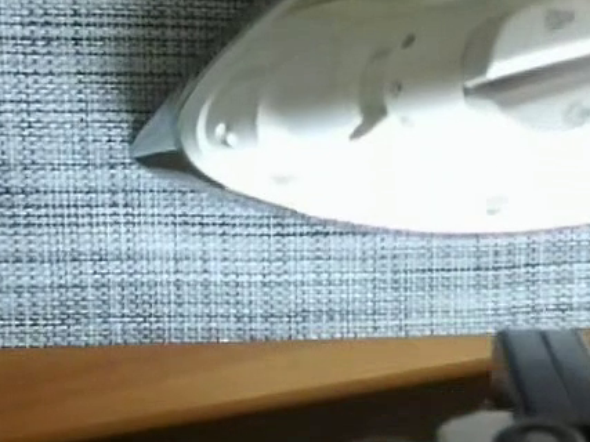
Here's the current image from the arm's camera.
Question: i need the depth for the point @ column 556, row 62
Give it in millimeters.
Answer: 191mm

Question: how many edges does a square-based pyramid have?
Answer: A square-based pyramid has 8 edges.

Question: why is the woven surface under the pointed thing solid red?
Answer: It's not red, it's mottled grey.

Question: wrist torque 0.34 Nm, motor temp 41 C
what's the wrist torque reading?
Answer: The wrist torque is 0.34 Nm.

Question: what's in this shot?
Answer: A close-up of a shiny, silvery-white object with a pointed tip on a grey woven surface, with an orange-brown edge below and a dark, blurry part in the bottom right corner.

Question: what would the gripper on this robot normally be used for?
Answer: Grasping and holding objects.

